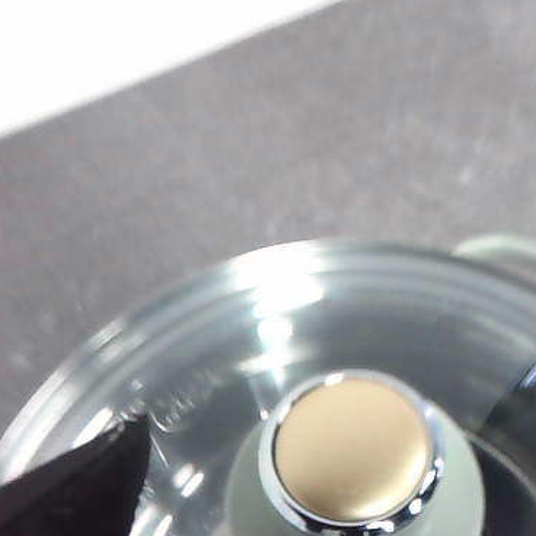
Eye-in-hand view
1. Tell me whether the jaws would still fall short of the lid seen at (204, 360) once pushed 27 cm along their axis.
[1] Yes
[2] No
[2]
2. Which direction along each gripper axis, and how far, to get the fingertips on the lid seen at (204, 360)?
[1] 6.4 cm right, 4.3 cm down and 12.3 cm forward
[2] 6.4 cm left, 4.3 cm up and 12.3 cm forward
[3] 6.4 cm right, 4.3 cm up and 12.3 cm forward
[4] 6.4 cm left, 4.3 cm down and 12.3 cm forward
[4]
